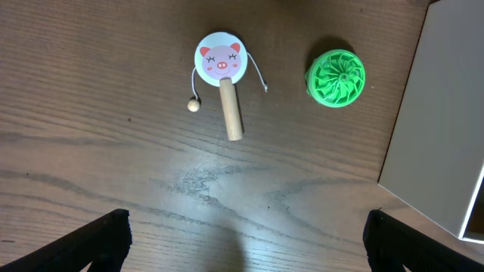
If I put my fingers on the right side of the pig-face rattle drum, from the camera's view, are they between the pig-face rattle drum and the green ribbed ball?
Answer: yes
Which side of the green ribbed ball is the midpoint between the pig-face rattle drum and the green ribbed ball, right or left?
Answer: left
